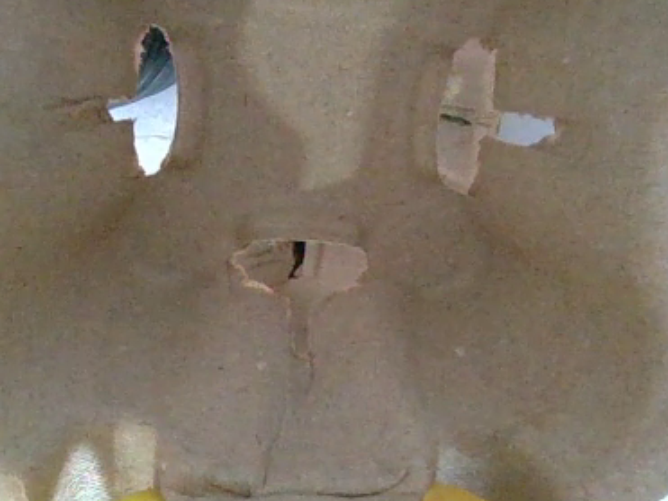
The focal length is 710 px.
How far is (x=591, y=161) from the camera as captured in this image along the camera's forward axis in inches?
3.55

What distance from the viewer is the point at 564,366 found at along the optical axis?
95 millimetres

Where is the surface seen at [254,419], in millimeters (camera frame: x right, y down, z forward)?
(-11, 23, 94)

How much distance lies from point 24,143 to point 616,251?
7.4cm

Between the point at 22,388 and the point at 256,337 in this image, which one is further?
the point at 256,337

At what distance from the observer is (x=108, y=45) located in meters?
0.10

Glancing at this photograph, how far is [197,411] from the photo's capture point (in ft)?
0.31

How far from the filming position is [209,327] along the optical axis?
111 mm

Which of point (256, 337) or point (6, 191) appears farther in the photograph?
point (256, 337)

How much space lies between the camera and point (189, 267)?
0.399ft

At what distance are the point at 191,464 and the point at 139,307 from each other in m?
0.03

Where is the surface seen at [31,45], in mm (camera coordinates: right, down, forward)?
(-37, -25, 85)

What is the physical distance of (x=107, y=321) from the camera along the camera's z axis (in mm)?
103

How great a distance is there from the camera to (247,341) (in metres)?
0.11

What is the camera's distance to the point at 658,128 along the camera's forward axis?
8.0cm

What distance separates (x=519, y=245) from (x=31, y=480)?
76mm

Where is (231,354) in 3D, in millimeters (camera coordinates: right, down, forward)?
(-16, 16, 106)

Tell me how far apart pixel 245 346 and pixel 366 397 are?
0.067ft

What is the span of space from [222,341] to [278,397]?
0.049 ft

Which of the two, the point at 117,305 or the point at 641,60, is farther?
the point at 117,305

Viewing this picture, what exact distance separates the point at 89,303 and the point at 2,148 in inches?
1.16
